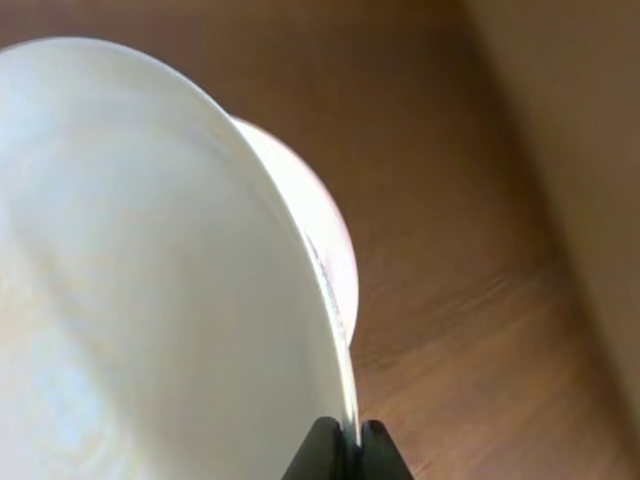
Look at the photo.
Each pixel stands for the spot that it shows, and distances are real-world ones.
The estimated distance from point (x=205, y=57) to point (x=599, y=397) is 49.2 cm.
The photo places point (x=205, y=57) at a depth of 37.8 cm.
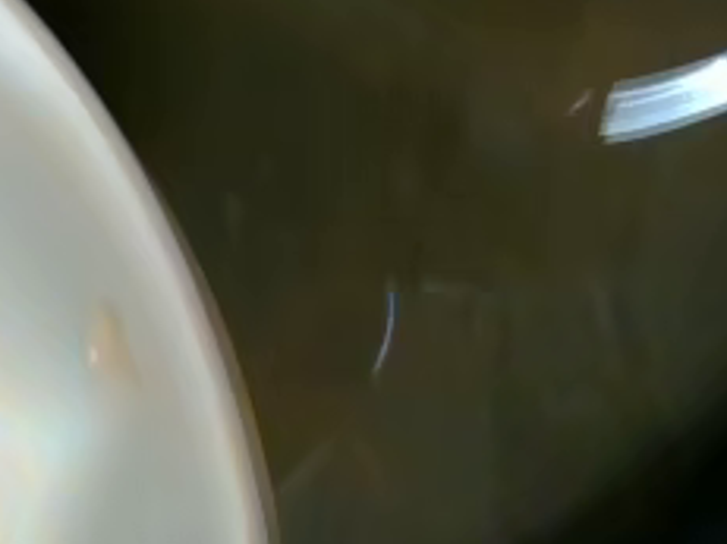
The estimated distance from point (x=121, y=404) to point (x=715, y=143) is 8.5 cm.
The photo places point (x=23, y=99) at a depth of 12.3 cm.
